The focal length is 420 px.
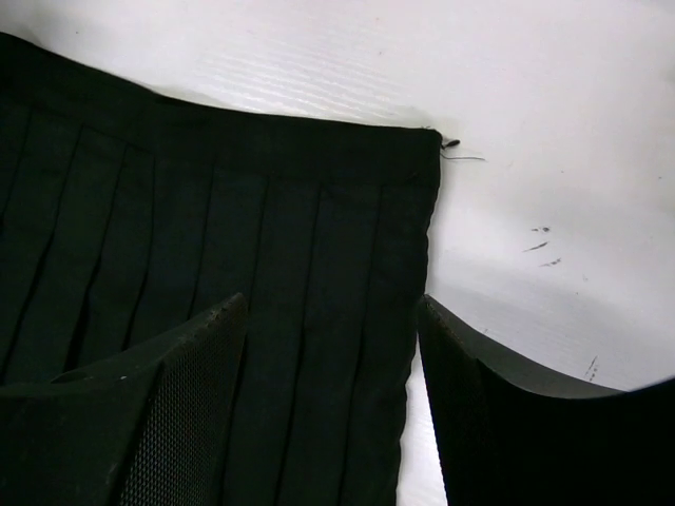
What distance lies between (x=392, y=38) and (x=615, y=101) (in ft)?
0.473

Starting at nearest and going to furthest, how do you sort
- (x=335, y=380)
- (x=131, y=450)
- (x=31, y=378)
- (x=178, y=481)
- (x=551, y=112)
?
1. (x=131, y=450)
2. (x=178, y=481)
3. (x=551, y=112)
4. (x=335, y=380)
5. (x=31, y=378)

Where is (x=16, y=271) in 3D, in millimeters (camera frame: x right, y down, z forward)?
(-270, 17, 334)

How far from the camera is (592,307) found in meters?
0.263

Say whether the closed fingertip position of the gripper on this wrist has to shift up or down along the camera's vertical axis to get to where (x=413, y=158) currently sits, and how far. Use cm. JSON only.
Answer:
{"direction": "up", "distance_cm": 7.9}

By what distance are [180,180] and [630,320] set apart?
1.047 ft

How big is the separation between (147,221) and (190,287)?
6.0 centimetres

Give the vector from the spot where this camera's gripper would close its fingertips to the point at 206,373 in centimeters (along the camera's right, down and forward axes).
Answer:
(-3.1, 1.3, -4.2)

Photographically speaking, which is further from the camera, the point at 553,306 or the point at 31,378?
the point at 31,378

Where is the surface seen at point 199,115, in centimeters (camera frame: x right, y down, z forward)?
(-10.6, -9.7, 29.7)

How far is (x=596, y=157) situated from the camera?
0.835 ft

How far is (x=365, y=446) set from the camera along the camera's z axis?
11.50 inches

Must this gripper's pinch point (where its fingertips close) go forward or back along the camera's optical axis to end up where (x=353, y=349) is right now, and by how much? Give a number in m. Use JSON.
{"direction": "forward", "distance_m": 0.139}

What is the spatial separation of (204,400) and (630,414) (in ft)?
0.309

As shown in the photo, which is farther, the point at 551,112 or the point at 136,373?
the point at 551,112

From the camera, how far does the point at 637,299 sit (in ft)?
0.843

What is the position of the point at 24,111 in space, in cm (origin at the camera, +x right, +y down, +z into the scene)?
(-25.4, -10.9, 32.3)

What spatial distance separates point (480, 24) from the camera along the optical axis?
26.1 centimetres

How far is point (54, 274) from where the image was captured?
1.077ft

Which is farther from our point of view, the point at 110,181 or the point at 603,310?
the point at 110,181

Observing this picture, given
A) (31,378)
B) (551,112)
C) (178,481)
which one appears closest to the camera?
(178,481)

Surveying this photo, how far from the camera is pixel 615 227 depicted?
0.256 metres

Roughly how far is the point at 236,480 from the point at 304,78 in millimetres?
300

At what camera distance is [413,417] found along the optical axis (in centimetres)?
29.3

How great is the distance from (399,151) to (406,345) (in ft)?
0.426

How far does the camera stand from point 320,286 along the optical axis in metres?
0.291

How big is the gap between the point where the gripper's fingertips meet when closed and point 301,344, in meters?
0.158
